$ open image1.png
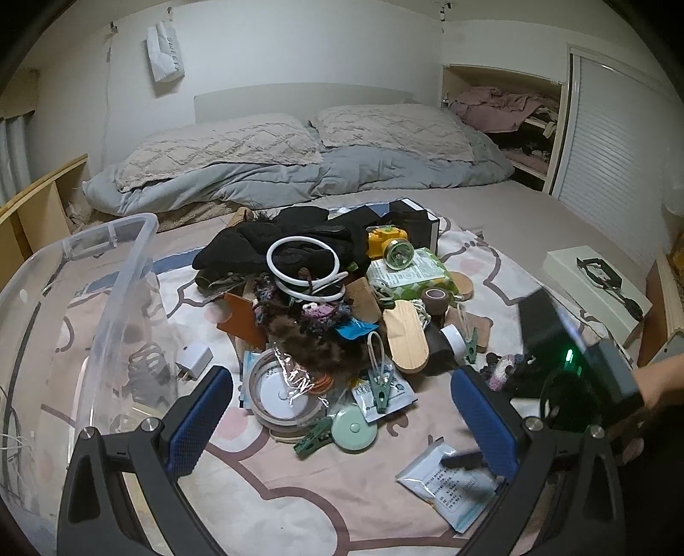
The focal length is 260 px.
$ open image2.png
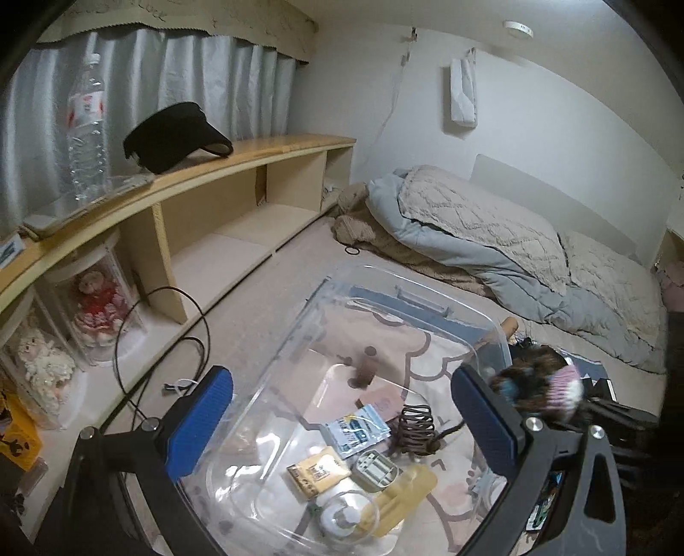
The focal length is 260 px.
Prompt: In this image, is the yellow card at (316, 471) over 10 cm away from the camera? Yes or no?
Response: yes

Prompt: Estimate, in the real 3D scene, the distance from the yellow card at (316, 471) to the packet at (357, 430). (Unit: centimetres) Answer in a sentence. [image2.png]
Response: I get 9.7 cm.

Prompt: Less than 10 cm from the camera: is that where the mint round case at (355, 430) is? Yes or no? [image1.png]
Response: no

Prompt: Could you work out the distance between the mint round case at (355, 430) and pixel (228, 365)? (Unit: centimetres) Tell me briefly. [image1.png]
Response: Looks like 19.4 cm.

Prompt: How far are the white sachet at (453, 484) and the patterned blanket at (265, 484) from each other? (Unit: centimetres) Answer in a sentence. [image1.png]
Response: My estimate is 19.1 cm.

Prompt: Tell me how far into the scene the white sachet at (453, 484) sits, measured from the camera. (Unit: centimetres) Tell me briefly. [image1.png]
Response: 19.4 cm.

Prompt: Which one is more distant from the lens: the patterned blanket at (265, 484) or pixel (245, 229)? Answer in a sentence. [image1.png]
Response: Pixel (245, 229) is further away.

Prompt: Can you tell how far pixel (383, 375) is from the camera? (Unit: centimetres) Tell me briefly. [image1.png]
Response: About 28.3 cm.

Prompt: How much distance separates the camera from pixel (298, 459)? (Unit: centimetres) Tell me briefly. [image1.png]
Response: About 23.4 cm.

